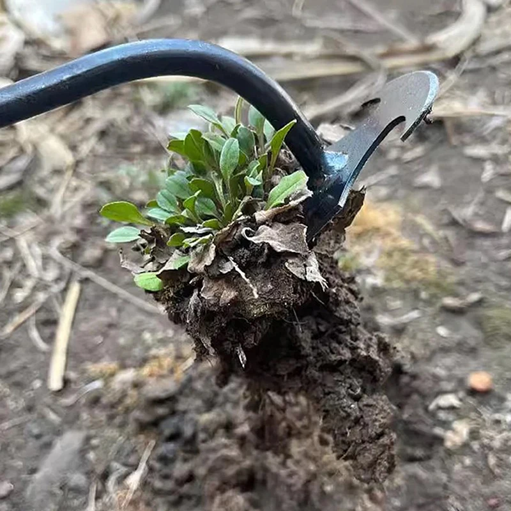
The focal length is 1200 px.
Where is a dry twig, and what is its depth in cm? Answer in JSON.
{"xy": [103, 283], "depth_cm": 64.3}
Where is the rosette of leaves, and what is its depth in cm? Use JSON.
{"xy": [211, 188], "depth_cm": 45.4}
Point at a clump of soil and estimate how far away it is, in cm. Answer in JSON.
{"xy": [292, 332], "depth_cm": 48.2}
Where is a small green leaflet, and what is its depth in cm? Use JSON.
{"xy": [124, 213], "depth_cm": 46.0}
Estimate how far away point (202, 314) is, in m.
0.448
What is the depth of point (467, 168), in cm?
66.5
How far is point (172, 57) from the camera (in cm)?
42.8
